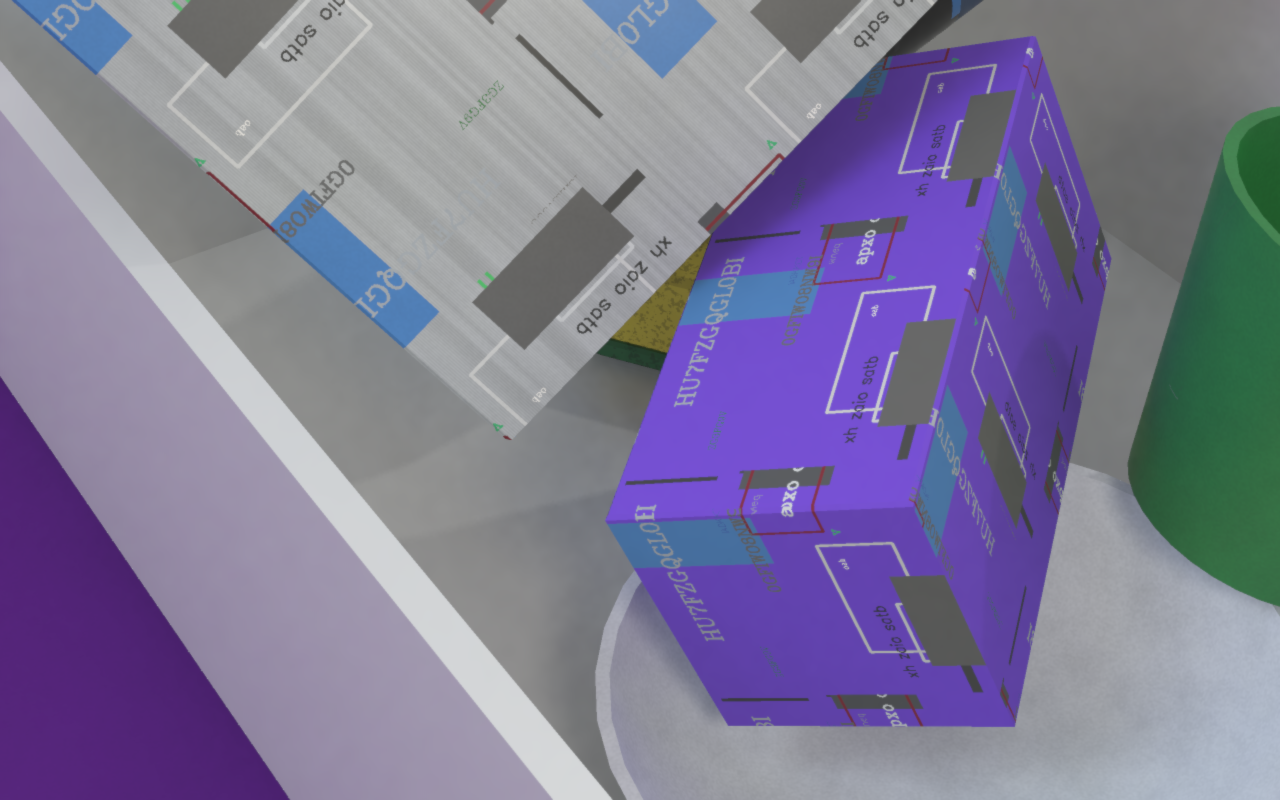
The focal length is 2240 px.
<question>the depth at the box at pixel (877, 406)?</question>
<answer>about 0.423 m</answer>
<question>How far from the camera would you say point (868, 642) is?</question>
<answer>about 0.437 m</answer>
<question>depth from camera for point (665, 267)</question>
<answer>about 0.462 m</answer>
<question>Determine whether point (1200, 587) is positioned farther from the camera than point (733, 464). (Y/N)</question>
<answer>Y</answer>
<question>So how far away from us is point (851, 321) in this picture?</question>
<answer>about 0.443 m</answer>
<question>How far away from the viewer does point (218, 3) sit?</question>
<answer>about 0.435 m</answer>
